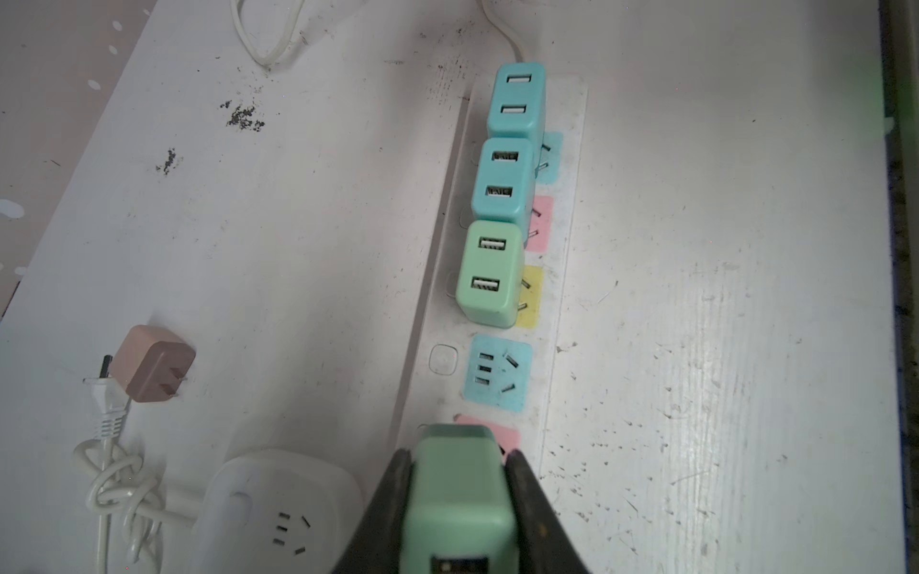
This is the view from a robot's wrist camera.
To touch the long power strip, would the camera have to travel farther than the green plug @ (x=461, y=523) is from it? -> Yes.
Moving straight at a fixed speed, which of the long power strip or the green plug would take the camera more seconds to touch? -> The long power strip.
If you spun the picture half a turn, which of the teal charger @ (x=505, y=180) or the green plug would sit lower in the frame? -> The teal charger.
